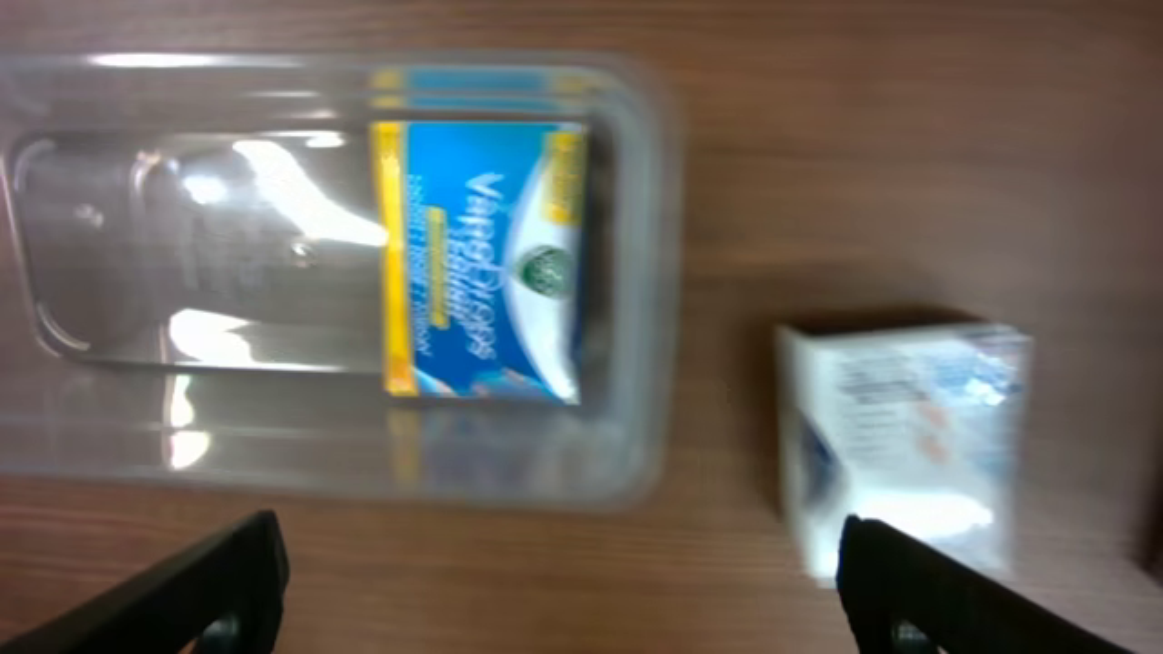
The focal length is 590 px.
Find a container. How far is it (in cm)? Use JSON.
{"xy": [191, 317], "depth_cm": 28.5}
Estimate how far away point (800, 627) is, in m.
0.299
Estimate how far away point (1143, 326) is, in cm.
25.6
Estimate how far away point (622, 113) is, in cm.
25.2
